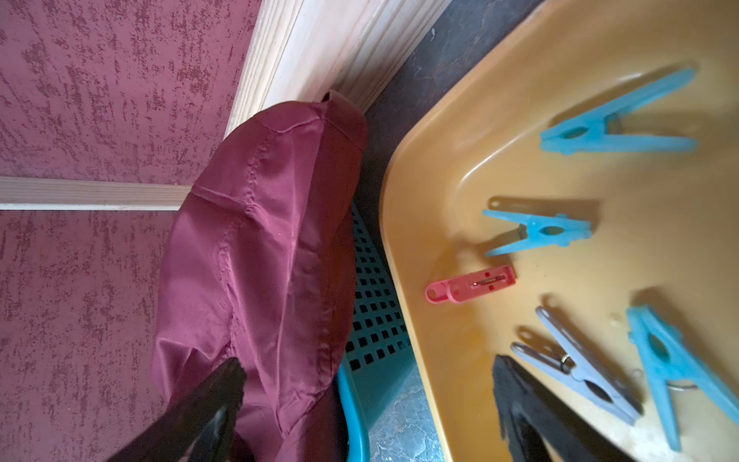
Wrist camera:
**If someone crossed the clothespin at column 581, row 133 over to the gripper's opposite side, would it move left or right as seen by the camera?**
left

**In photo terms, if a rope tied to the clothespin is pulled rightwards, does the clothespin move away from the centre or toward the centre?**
away from the centre

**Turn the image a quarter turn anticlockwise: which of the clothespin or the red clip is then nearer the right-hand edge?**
the red clip

